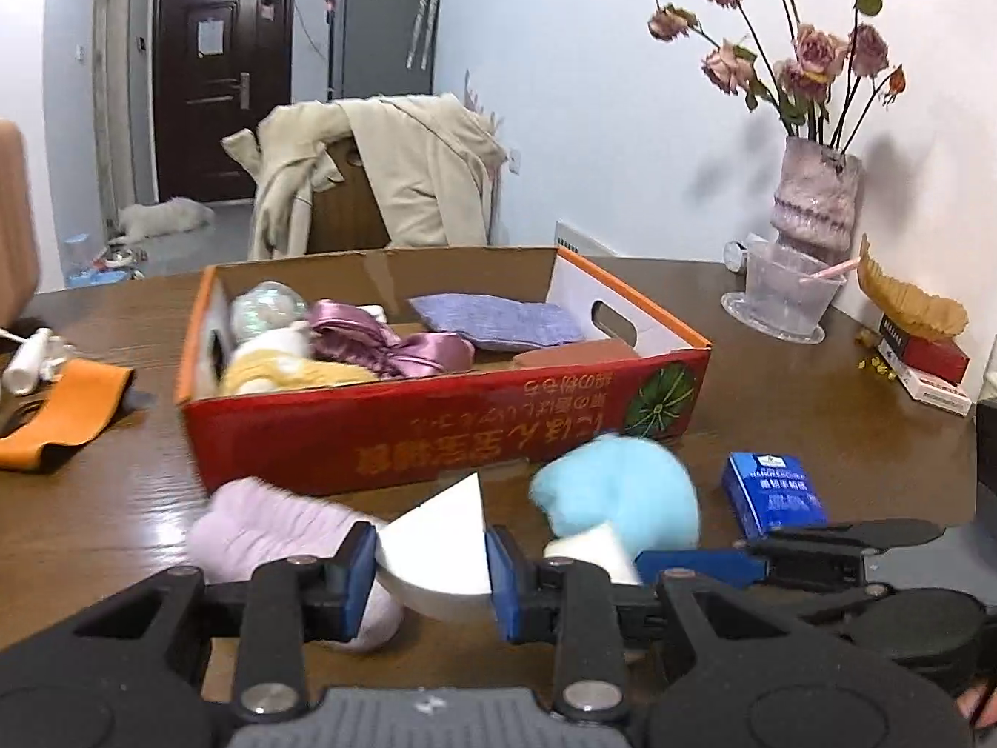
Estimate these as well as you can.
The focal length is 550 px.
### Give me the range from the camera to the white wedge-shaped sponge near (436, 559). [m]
0.141m

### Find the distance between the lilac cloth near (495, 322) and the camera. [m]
0.443m

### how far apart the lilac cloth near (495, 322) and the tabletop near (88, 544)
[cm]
33.6cm

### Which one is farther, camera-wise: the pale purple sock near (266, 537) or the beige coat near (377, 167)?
the beige coat

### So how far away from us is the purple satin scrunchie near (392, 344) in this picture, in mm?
394mm

